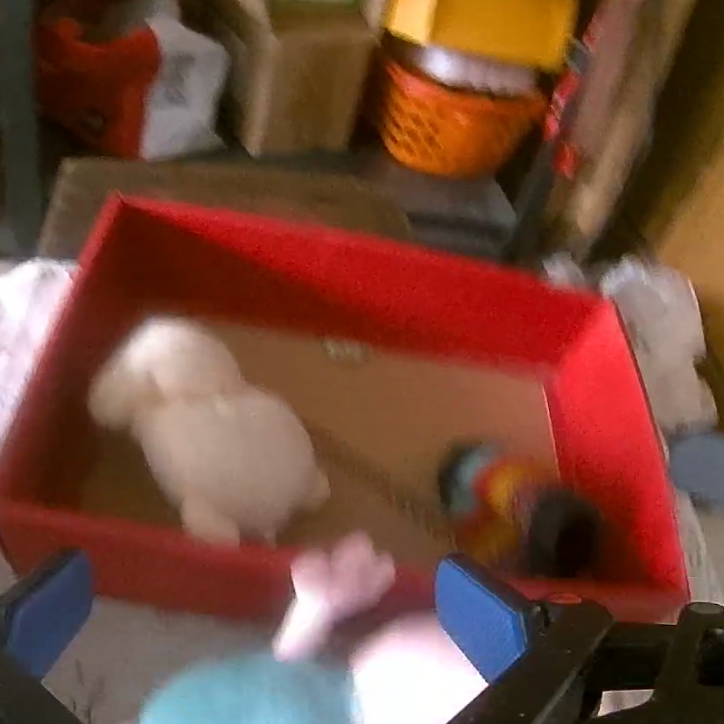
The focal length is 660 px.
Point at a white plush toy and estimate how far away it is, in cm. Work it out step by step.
Location: (223, 443)
Opposite edges: (129, 336), (283, 523)
Apparent span = sqrt((283 - 129)^2 + (523 - 336)^2) = 242 px
Actual span ≈ 10.1 cm
Distance from the camera = focal length * actual span / apparent span = 660 * 10.1 / 242 = 27.5 cm
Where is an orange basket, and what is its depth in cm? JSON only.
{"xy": [442, 131], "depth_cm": 70.4}
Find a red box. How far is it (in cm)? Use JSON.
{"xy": [150, 257], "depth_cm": 33.9}
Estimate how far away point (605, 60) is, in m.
0.496
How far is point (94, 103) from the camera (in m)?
0.625
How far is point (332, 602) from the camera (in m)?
0.186
